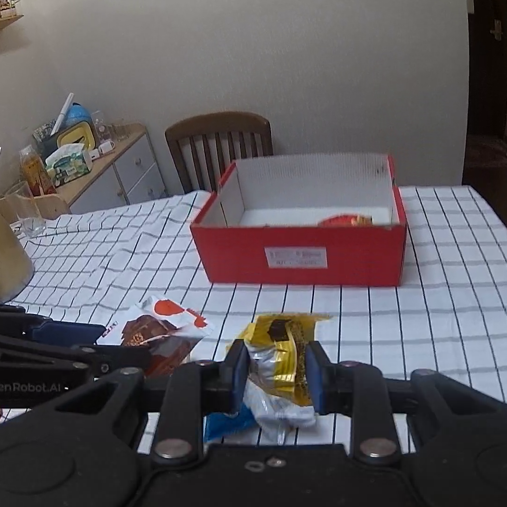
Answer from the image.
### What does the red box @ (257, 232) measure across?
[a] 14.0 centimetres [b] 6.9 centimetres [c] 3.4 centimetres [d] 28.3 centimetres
d

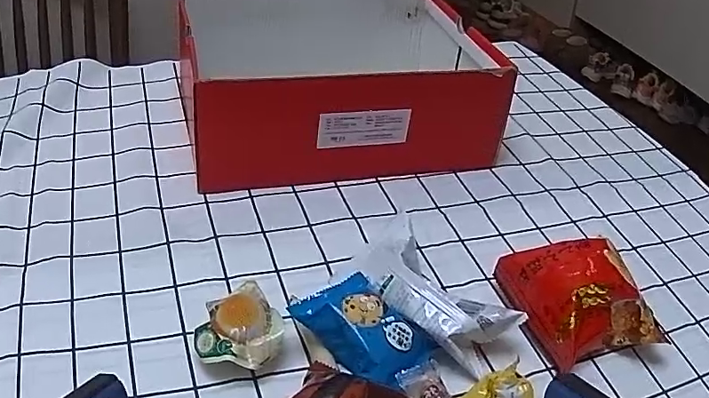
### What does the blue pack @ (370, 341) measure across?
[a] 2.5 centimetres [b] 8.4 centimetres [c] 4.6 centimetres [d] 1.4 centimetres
c

